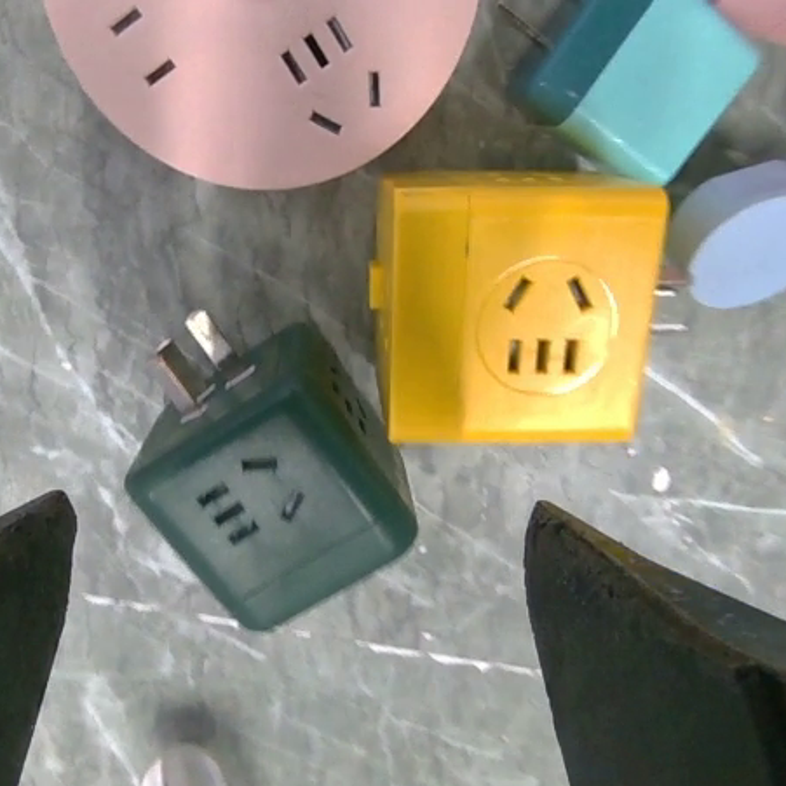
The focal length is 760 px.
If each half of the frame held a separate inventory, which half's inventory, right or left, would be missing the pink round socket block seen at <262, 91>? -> Right
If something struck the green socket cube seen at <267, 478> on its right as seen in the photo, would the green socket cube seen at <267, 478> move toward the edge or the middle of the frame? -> The edge
